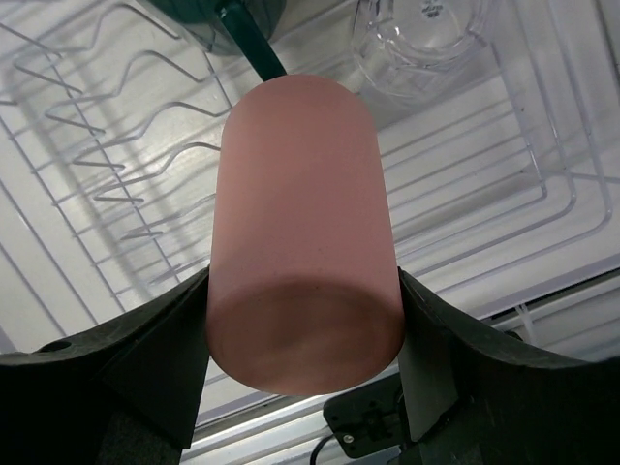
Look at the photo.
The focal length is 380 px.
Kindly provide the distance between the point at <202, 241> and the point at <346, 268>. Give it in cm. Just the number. 25.8
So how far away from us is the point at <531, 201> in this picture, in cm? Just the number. 31.6
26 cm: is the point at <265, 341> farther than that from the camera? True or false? false
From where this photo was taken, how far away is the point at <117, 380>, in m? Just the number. 0.073
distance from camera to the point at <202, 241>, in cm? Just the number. 33.9
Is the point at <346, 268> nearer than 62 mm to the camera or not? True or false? false
